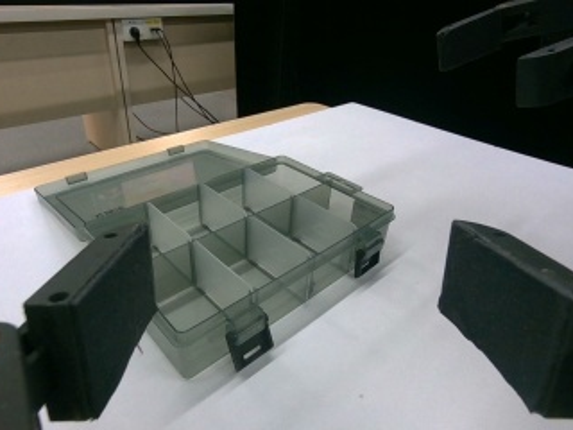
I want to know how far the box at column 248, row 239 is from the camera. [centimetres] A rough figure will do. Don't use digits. twenty-nine centimetres
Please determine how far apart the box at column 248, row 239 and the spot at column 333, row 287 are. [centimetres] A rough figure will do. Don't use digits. seven centimetres
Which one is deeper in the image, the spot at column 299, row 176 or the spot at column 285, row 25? the spot at column 285, row 25
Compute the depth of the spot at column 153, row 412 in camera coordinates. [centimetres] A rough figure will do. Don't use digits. twenty centimetres
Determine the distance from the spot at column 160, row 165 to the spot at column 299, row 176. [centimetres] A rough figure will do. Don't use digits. seventeen centimetres
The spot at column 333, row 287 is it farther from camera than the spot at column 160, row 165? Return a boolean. false
